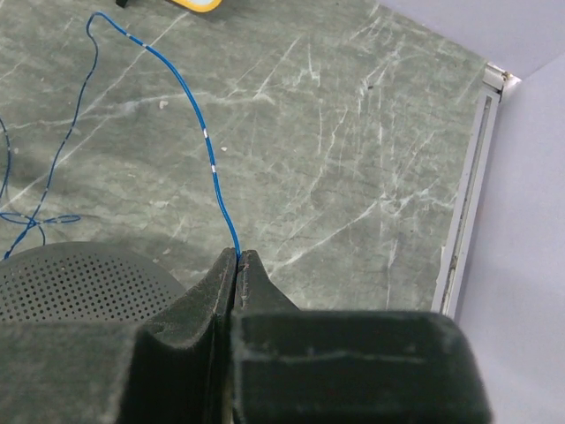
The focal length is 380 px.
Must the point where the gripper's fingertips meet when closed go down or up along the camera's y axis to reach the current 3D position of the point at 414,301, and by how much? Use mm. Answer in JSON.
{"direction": "down", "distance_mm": 76}

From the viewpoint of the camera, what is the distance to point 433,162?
0.458m

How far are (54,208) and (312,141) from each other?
263 mm

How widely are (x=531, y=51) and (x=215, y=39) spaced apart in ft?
1.278

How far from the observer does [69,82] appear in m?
0.358

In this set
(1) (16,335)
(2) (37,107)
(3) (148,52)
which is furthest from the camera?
(3) (148,52)

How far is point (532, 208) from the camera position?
427mm

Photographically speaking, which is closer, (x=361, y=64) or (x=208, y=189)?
(x=208, y=189)

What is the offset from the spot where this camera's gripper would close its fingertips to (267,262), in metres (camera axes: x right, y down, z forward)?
(0.001, 0.031, 0.226)

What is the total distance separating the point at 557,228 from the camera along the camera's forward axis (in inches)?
15.34

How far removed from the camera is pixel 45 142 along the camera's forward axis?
1.113 feet

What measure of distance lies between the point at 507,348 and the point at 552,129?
0.815 ft

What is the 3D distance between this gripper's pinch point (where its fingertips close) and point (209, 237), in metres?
0.222

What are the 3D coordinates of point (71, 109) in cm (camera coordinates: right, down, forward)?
(-20.3, -9.9, 35.3)

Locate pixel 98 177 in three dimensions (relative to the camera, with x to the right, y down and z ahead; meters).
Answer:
(-0.173, -0.033, 0.347)

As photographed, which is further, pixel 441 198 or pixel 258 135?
pixel 441 198

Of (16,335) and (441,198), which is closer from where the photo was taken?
(16,335)

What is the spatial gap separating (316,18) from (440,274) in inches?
12.85

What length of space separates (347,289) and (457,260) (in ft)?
0.505

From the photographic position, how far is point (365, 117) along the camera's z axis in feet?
1.460

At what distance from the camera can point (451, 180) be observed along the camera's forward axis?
1.504ft

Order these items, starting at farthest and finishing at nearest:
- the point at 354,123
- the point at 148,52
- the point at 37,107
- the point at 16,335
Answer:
the point at 354,123
the point at 148,52
the point at 37,107
the point at 16,335

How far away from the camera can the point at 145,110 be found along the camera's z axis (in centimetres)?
37.3

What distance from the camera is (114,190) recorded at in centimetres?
34.8

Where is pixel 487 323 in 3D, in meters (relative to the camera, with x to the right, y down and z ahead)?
(0.215, 0.117, 0.417)

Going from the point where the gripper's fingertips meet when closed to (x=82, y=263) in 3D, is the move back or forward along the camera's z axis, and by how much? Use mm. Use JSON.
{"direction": "forward", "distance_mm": 117}

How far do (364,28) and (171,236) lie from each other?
13.46 inches
